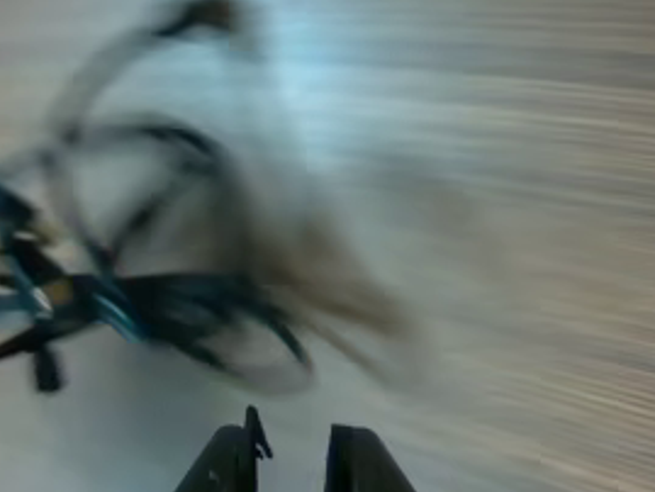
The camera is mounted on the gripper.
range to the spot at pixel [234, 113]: 38.1 centimeters
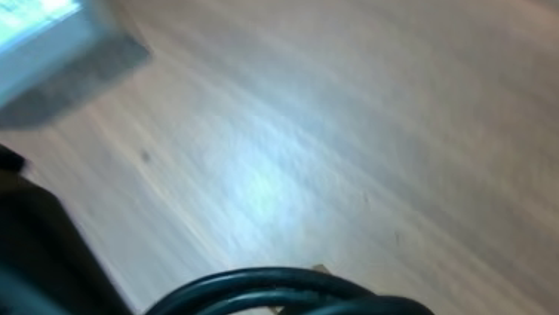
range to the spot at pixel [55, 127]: 53.3 centimeters
